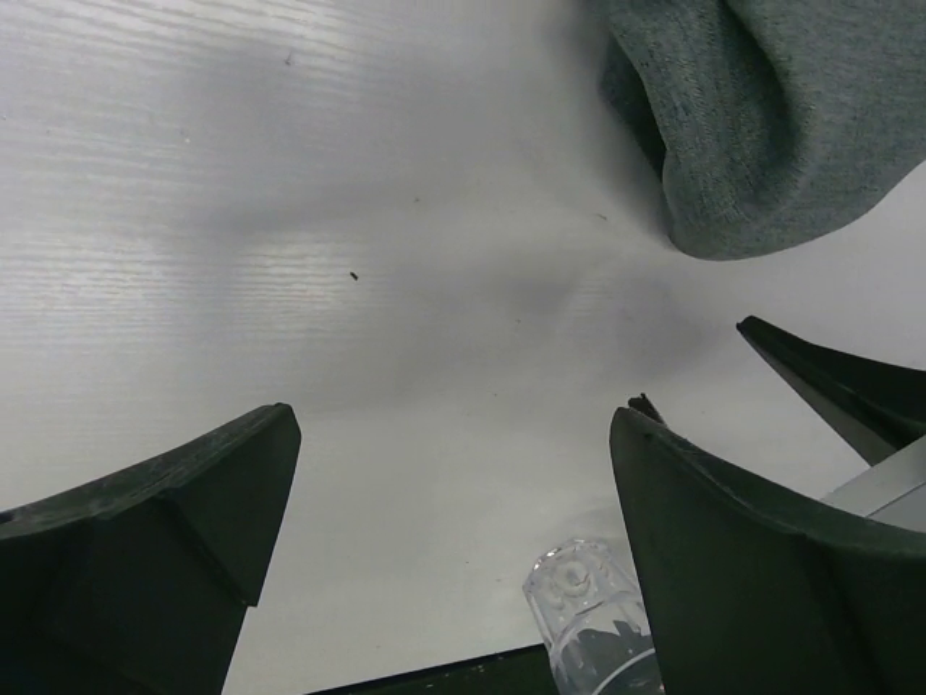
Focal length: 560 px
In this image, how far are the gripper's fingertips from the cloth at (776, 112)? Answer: 162 mm.
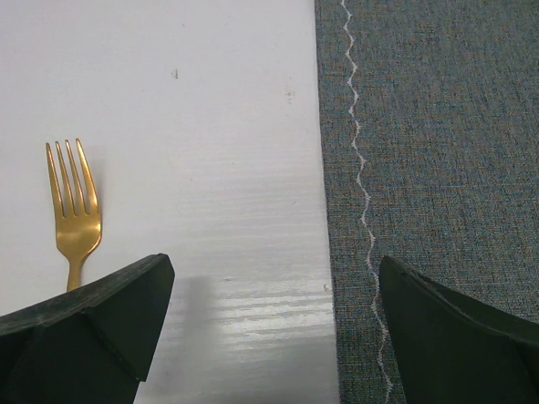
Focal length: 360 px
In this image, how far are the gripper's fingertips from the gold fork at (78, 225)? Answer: 119 mm.
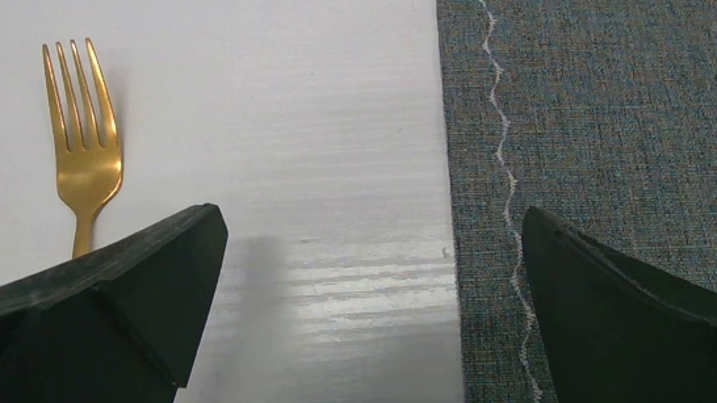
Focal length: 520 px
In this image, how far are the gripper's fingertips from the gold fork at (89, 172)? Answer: 118 mm.
